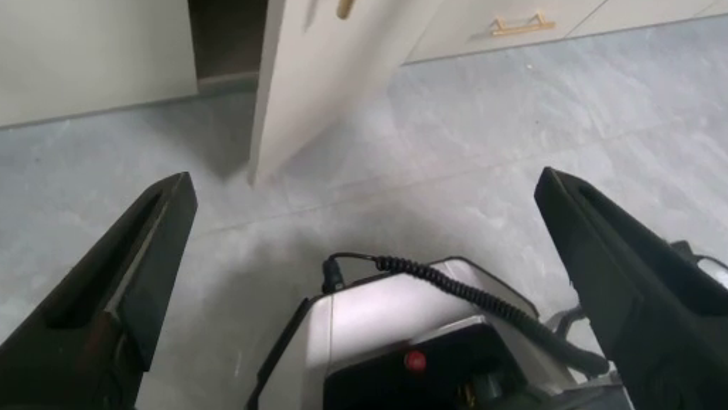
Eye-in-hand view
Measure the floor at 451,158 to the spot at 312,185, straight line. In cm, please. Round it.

The distance is about 32 centimeters.

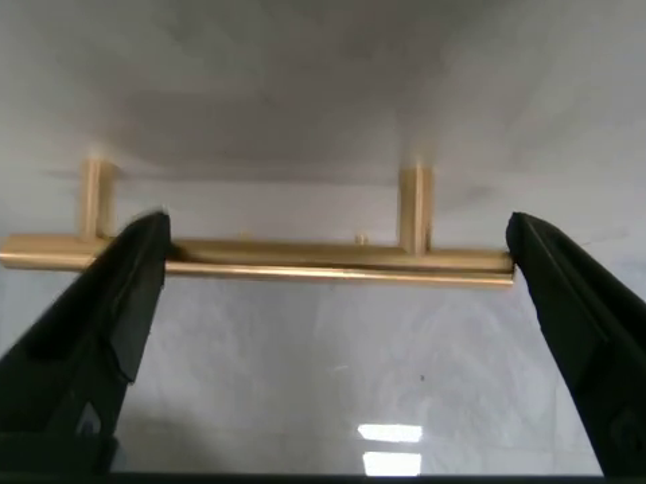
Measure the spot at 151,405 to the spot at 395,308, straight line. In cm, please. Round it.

The distance is about 32 centimeters.

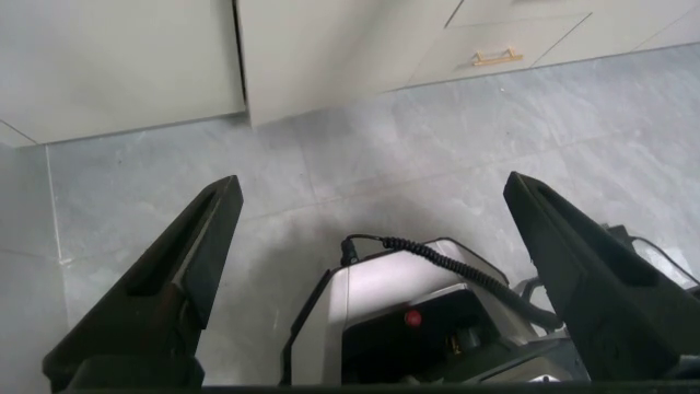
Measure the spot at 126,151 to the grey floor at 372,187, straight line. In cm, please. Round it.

The distance is about 60 centimeters.

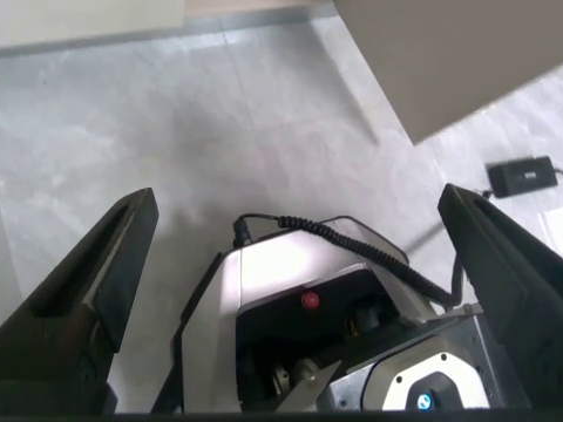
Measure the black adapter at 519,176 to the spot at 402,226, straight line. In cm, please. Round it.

The distance is about 40 centimeters.

